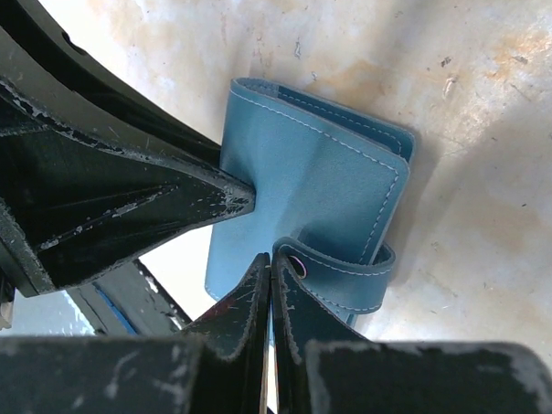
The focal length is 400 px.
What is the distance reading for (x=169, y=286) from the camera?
0.26m

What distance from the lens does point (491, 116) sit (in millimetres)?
111

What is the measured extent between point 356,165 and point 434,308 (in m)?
0.06

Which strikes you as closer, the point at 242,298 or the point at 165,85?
the point at 242,298

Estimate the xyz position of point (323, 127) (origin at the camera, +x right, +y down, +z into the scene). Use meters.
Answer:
(0.015, -0.026, 0.129)

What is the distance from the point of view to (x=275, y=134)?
142 millimetres

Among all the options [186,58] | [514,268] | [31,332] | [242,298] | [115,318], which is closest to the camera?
[242,298]

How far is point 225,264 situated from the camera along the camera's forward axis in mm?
185

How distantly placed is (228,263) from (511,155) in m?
0.12

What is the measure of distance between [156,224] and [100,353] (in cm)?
12.2

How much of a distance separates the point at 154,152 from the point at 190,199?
0.03m

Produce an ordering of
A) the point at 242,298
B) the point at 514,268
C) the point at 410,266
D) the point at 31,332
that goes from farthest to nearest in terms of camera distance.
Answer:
the point at 31,332
the point at 410,266
the point at 514,268
the point at 242,298

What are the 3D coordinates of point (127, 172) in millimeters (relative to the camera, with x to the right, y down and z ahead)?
(-48, -11, 128)

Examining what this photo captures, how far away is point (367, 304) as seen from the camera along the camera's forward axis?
0.14 meters

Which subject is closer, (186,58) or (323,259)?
(323,259)

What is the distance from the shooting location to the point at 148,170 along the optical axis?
13.1cm

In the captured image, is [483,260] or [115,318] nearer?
[483,260]

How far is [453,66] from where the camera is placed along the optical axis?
0.11 metres

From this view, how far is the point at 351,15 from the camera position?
12.9 centimetres

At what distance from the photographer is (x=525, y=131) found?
0.11 metres

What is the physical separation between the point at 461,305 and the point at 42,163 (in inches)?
5.51

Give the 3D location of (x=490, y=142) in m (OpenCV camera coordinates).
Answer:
(0.062, -0.019, 0.113)

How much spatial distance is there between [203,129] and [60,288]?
94mm
